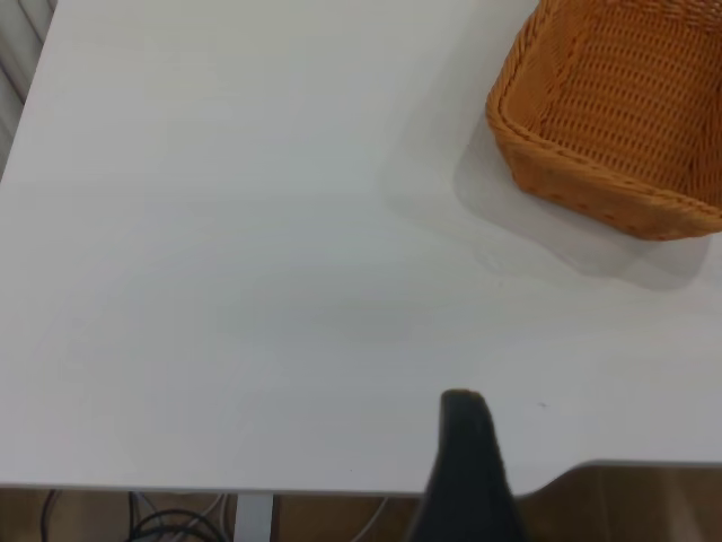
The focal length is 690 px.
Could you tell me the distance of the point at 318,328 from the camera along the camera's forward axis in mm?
497

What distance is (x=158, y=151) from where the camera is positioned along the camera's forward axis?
0.561 m

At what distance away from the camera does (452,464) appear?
98mm

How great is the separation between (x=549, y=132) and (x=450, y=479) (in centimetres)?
49.6

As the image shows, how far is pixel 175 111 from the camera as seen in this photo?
579 mm

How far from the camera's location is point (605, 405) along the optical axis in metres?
0.477

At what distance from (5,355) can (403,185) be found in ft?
1.033

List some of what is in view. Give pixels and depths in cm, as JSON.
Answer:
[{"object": "brown basket", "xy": [614, 112], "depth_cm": 56.1}]

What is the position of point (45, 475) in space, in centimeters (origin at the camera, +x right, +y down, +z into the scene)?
(-20.6, 12.6, 44.6)

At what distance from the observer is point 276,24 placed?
2.048ft

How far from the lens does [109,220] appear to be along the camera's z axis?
0.531 metres

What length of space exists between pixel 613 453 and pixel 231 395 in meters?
0.258

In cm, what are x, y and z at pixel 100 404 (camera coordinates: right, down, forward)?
(-18.0, 8.4, 46.8)

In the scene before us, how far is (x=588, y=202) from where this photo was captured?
0.502m

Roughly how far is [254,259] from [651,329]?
0.970 ft
